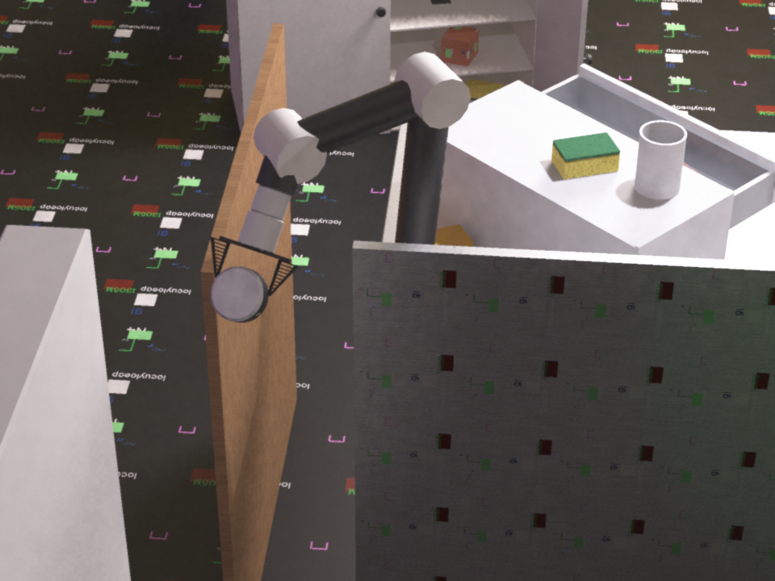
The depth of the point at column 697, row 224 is 2.87 m.
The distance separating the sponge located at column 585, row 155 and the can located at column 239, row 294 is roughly 0.63 m.
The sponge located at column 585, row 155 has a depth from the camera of 2.91 m.
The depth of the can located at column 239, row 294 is 2.70 m.
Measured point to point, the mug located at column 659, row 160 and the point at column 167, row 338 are 1.65 m apart.
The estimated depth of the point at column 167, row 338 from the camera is 4.16 m.
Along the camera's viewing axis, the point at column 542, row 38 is 4.74 m out.
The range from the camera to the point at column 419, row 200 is 2.75 m.
